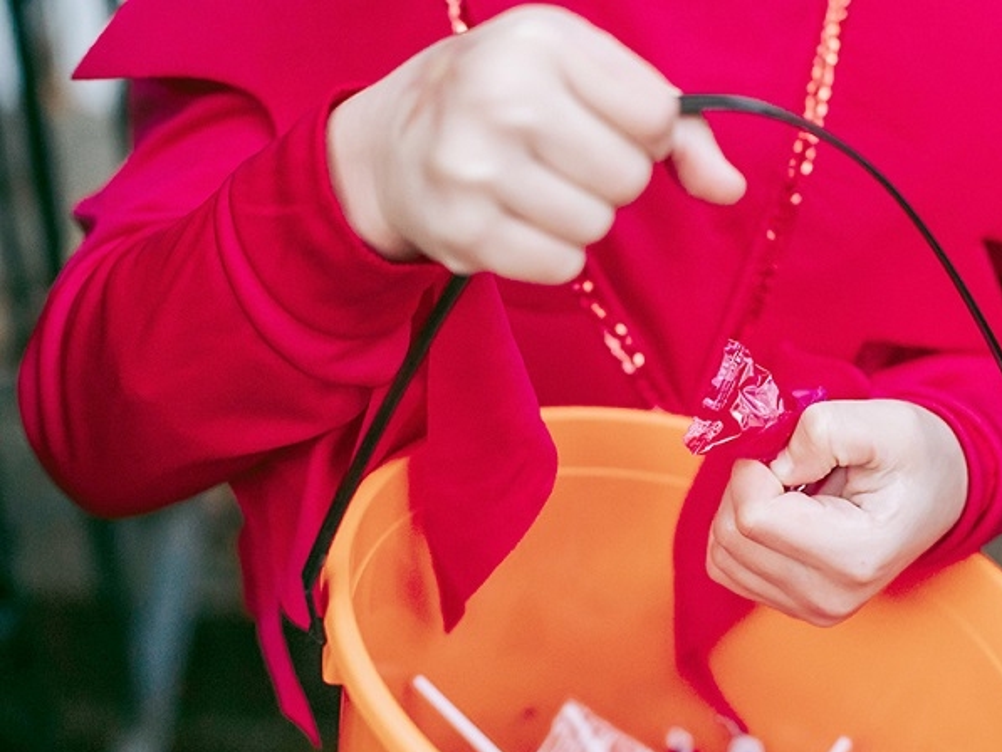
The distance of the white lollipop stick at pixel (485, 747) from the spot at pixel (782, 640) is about 0.11 m.
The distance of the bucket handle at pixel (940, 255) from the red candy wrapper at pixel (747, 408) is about 0.07 m.
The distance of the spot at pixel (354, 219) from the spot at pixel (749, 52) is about 0.16 m.
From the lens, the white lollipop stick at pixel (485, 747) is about 0.51 m away.
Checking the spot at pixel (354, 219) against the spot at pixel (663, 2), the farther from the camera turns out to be the spot at pixel (663, 2).
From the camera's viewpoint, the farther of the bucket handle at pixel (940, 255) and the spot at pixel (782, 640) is the spot at pixel (782, 640).
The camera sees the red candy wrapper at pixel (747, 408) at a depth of 0.50 m.
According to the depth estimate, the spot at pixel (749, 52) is 0.55 m from the camera.
